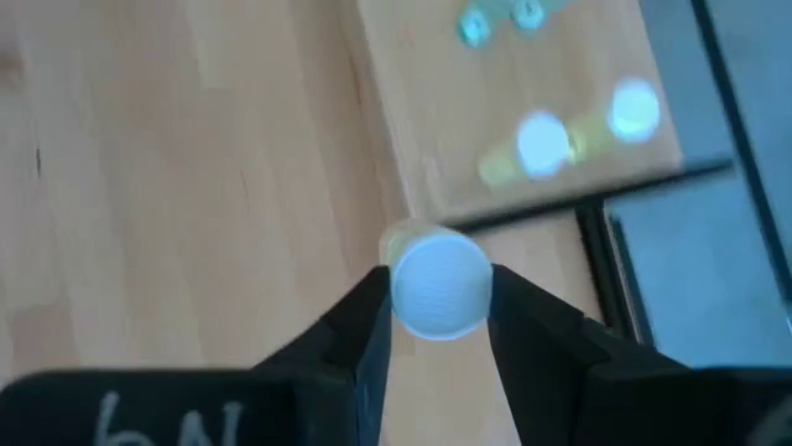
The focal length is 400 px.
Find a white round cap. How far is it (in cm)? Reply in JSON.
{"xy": [441, 273], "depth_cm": 9.8}
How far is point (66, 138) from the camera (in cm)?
35.1
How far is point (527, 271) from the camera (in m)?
0.407
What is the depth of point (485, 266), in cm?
10.0
